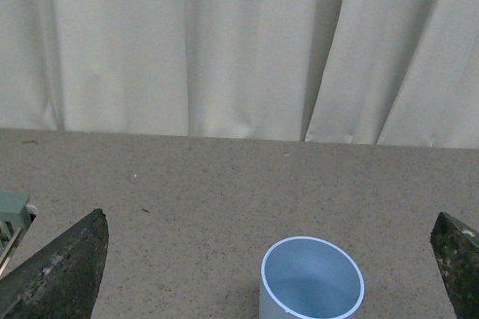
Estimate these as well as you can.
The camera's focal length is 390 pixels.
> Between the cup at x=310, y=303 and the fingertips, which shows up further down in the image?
the cup at x=310, y=303
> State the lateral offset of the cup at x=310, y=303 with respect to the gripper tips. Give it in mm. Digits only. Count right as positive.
63
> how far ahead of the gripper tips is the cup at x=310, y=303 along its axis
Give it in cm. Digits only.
16.1
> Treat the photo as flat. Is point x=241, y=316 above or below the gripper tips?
below
